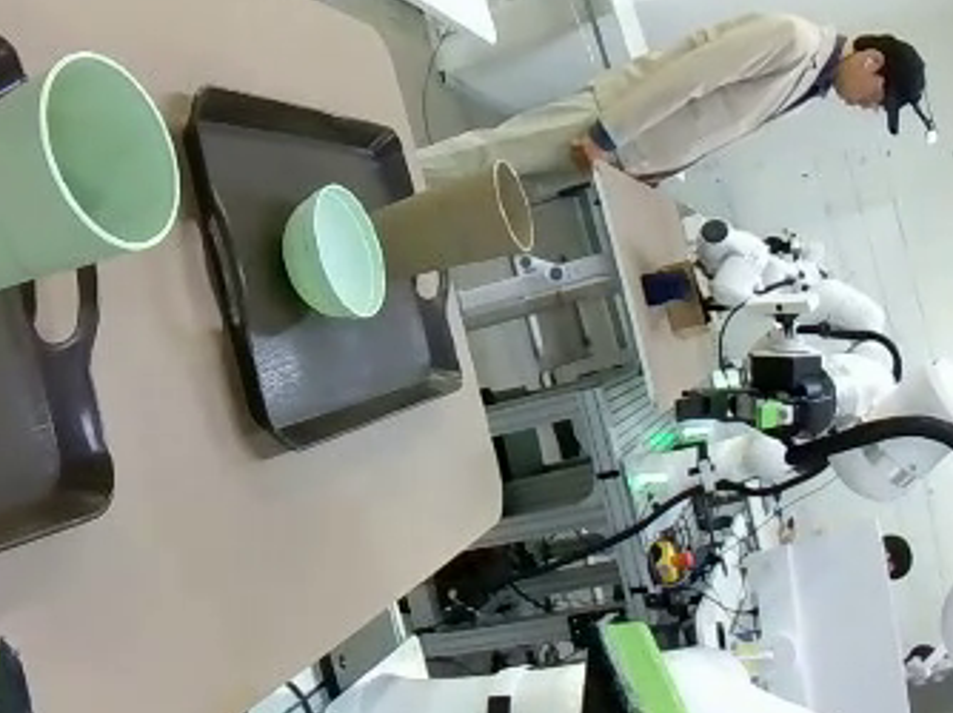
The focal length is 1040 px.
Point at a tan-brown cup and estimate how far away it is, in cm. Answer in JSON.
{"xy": [477, 218], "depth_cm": 89.4}
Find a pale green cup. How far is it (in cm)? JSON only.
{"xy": [32, 198], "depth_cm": 38.8}
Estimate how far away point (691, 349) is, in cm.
266.5
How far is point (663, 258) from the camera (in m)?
2.732
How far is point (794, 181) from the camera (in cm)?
477.0
